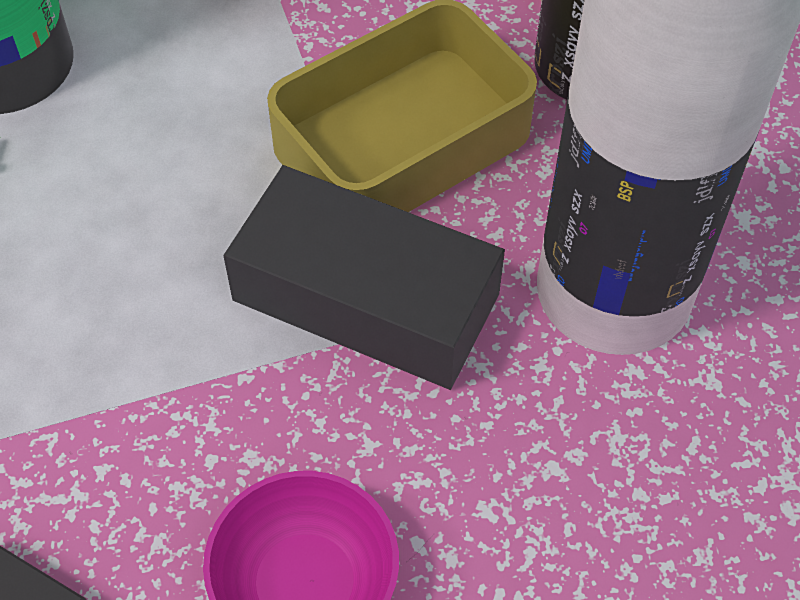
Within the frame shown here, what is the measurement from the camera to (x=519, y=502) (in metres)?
0.645

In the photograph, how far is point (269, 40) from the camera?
81.3 cm

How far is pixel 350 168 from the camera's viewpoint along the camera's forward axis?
755 millimetres

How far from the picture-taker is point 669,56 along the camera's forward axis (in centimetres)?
49.8

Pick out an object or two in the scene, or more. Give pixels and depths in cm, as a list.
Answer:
- tray [406,107]: 78.0 cm

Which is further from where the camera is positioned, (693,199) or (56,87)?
(56,87)

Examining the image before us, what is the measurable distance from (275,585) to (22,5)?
1.182 feet

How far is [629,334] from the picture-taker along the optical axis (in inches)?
26.50

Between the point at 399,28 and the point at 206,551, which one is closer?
the point at 206,551

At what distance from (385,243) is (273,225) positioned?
0.200ft

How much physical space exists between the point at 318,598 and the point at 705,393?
233mm

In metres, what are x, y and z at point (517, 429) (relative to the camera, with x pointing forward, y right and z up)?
(0.667, 0.062, -0.068)

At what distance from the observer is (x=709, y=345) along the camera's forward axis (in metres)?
0.695

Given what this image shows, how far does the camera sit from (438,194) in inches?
29.44

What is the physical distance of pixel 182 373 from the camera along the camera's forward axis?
2.244ft

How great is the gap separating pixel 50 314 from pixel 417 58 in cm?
27.7

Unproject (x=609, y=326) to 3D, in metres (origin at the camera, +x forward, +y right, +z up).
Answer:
(0.669, 0.110, -0.014)
